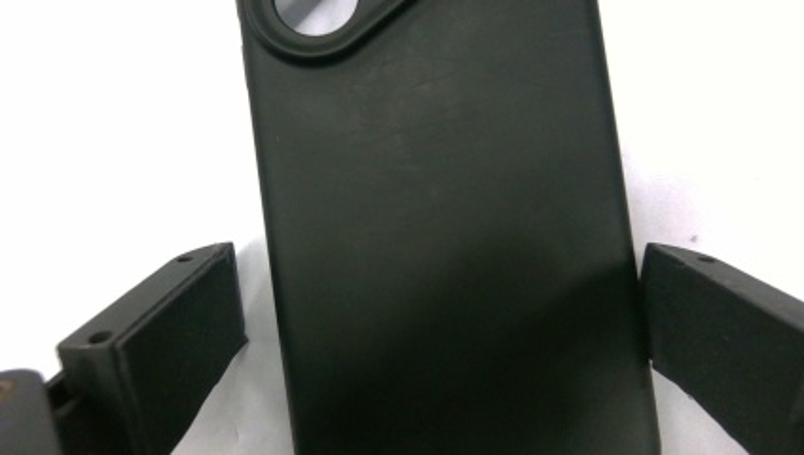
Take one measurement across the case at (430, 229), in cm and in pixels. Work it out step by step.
Real span ≈ 7.0 cm
Opposite edges: (270, 250), (624, 204)
Apparent span = √((624 - 270)² + (250 - 204)²) = 357 px
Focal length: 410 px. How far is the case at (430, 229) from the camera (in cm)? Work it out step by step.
Distance from the camera = focal length × real span / apparent span = 410 × 7.0 / 357 = 8.0 cm
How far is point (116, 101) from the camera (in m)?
0.10
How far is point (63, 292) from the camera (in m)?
0.10
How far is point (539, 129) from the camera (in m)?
0.08
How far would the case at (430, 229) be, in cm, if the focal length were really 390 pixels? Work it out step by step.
Distance from the camera = focal length × real span / apparent span = 390 × 7.0 / 357 = 7.6 cm
